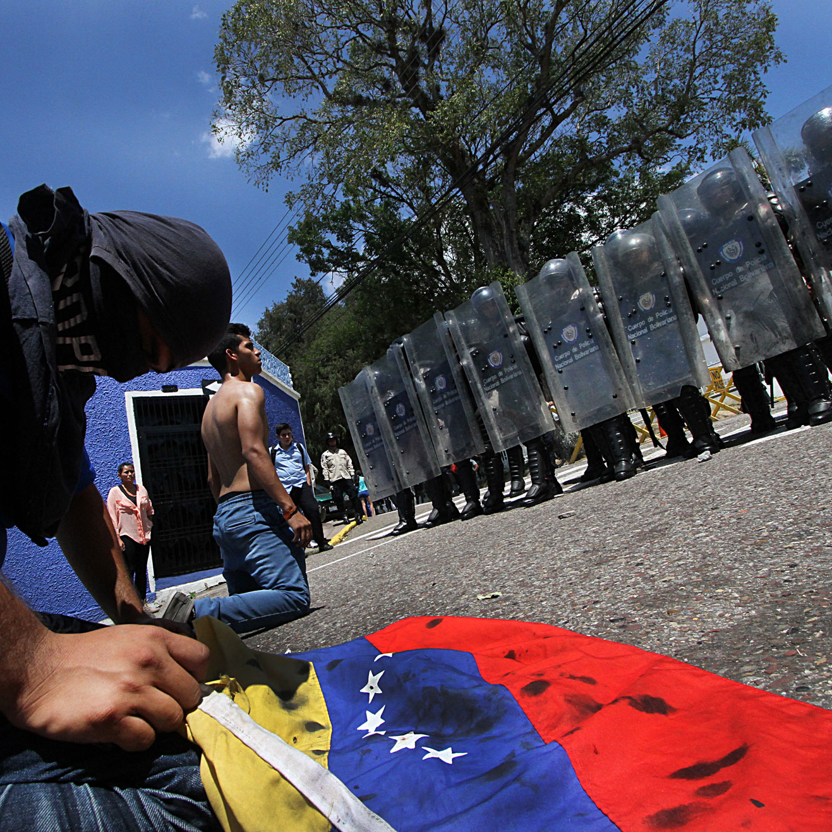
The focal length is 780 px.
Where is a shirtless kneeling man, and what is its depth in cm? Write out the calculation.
Pixel: (249, 503)
Edges: (227, 334), (265, 627)
Size in the image = sqrt((265 - 227)^2 + (627 - 334)^2) = 295 px
Physical size: about 116.5 cm
Depth = focal length * physical size / size in the image = 780 * 116.5 / 295 = 308.0 cm
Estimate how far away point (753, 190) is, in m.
4.20
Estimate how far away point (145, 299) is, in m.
1.37
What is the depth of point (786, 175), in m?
4.15
